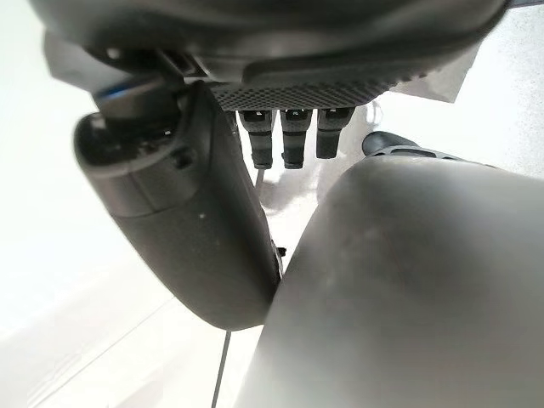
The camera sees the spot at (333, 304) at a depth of 0.07 m.
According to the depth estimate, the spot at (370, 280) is 0.07 m from the camera.
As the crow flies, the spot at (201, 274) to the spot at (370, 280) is 0.04 m.
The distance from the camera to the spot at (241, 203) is 0.06 m.
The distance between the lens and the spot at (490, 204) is 0.08 m.
